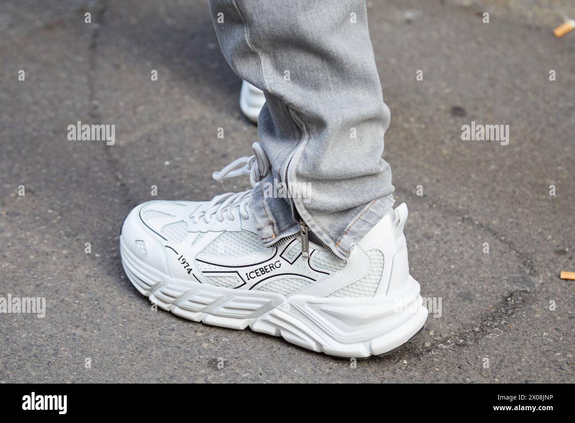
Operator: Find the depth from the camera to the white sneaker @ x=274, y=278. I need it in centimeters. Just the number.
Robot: 91
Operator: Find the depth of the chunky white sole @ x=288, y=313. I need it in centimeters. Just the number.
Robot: 92
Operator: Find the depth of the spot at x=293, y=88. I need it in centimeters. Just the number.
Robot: 82
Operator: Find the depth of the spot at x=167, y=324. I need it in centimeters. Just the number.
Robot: 96
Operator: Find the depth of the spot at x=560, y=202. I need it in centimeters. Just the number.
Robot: 116
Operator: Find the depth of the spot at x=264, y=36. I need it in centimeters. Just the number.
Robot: 80
